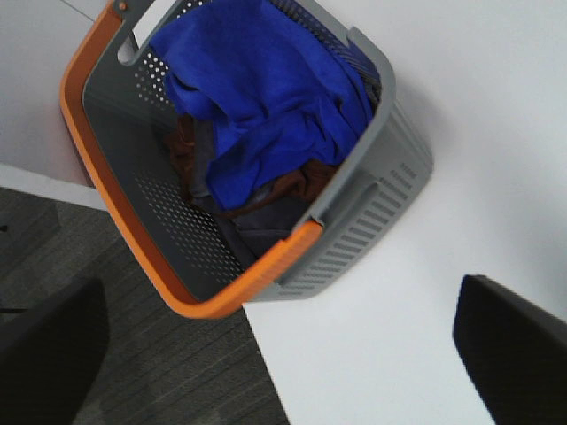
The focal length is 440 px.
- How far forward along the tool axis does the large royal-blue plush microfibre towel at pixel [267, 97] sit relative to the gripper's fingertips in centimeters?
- 42.1 cm
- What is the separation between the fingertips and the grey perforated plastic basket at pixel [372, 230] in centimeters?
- 32.5 cm
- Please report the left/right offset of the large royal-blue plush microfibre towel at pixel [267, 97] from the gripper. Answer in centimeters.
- 1.1 cm left
